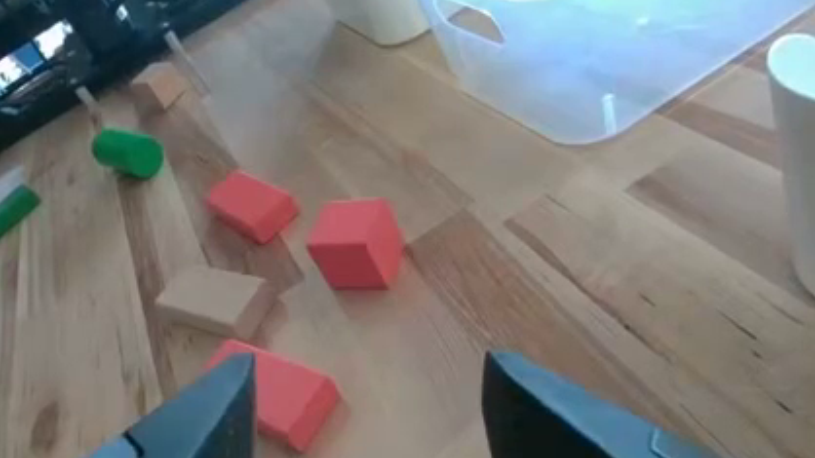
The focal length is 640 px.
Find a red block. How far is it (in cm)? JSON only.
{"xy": [357, 238], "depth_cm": 27.4}
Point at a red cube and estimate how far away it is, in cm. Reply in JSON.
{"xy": [254, 207], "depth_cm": 35.4}
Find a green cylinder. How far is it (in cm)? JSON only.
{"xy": [129, 151], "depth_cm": 45.7}
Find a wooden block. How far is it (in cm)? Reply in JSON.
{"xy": [215, 299], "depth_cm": 31.4}
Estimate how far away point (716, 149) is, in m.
0.27
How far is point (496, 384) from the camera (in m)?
0.10
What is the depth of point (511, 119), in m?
0.34
